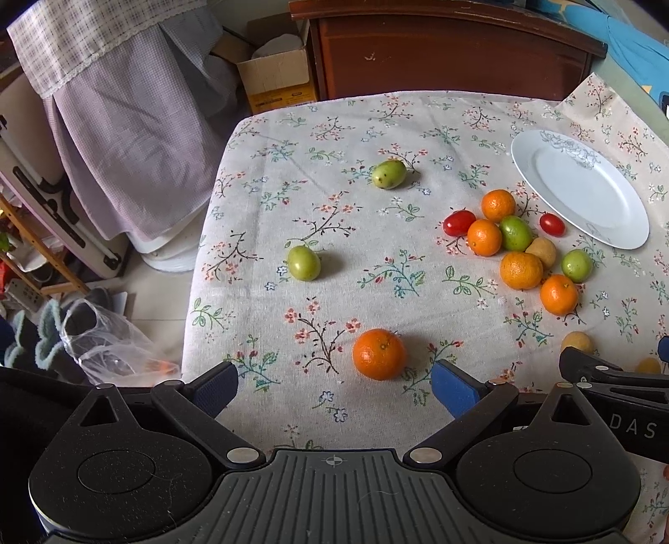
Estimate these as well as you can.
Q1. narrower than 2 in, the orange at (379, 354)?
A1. yes

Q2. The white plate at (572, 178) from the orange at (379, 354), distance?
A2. 12.8 in or so.

